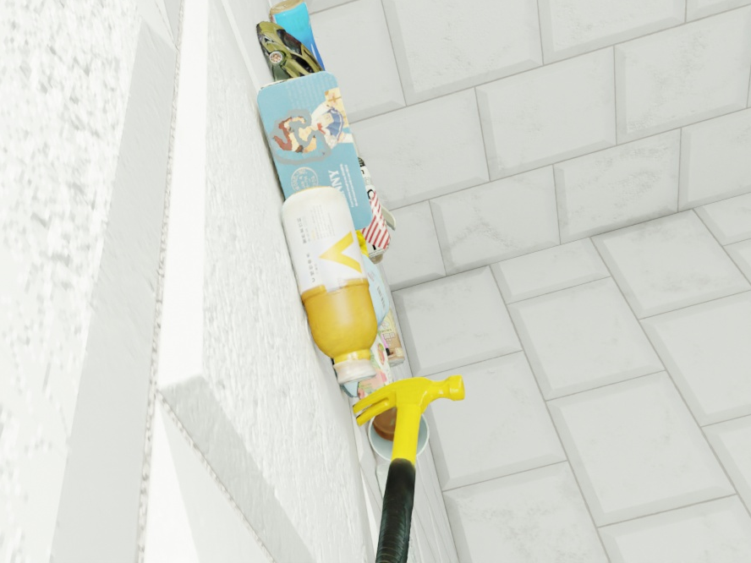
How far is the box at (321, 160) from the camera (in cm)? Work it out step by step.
Edge pixels: (311, 73), (356, 229)
True size ≈ 17.2 cm
Size in pixels = √((356 − 311)² + (229 − 73)²) = 162 px
Focal length ≈ 780 px
Distance from the camera = focal length × true size ÷ size in pixels = 780 × 17.2 ÷ 162 = 82.8 cm
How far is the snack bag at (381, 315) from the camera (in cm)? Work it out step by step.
Edge pixels: (375, 264), (354, 397)
True size ≈ 16.2 cm
Size in pixels = √((375 − 354)² + (397 − 264)²) = 135 px
Distance from the camera = focal length × true size ÷ size in pixels = 780 × 16.2 ÷ 135 = 93.6 cm
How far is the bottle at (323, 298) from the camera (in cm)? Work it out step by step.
Edge pixels: (309, 188), (357, 381)
True size ≈ 19.3 cm
Size in pixels = √((357 − 309)² + (381 − 188)²) = 199 px
Distance from the camera = focal length × true size ÷ size in pixels = 780 × 19.3 ÷ 199 = 75.6 cm
